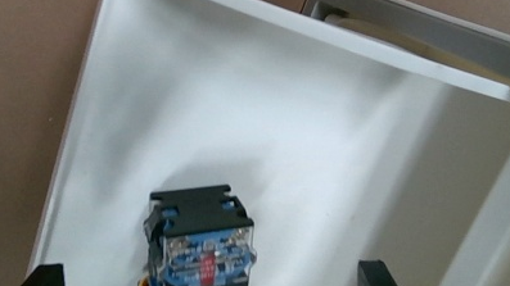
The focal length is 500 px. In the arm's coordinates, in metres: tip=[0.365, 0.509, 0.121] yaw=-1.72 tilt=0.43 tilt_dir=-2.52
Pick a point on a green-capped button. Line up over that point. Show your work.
Green-capped button: at (201, 262)
Going straight down, the gripper lands at: (195, 227)
Error right in the image ~ 0.001 m
Error up in the image ~ -0.011 m
Image right, in the arm's axes = (cos(yaw), sin(yaw)) = (cos(-1.72), sin(-1.72)) = (-0.149, -0.989)
Image up, in the arm's axes = (-sin(yaw), cos(yaw)) = (0.989, -0.149)
Move = error right * image right + error up * image up = 0.001 * (-0.149, -0.989) + (-0.011) * (0.989, -0.149) = (-0.011, 0.001) m
New position = tip + move = (0.365, 0.509) + (-0.011, 0.001) = (0.354, 0.510) m
Distance to move = sqrt((-0.011)**2 + 0.001**2) = 0.011 m
Already lined up (within 0.02 m)? 0.011 < 0.02, so yes
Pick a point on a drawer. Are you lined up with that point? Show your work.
Drawer: at (153, 76)
Going straight down, the gripper lands at: (195, 227)
Error right in the image ~ -0.007 m
Error up in the image ~ 0.054 m
Image right, in the arm's axes = (cos(yaw), sin(yaw)) = (cos(-1.72), sin(-1.72)) = (-0.149, -0.989)
Image up, in the arm's axes = (-sin(yaw), cos(yaw)) = (0.989, -0.149)
Move = error right * image right + error up * image up = -0.007 * (-0.149, -0.989) + 0.054 * (0.989, -0.149) = (0.054, -0.001) m
New position = tip + move = (0.365, 0.509) + (0.054, -0.001) = (0.419, 0.508) m
Distance to move = sqrt(0.054**2 + (-0.001)**2) = 0.054 m
Lined up (within 0.02 m)? 0.054 >= 0.02, so no
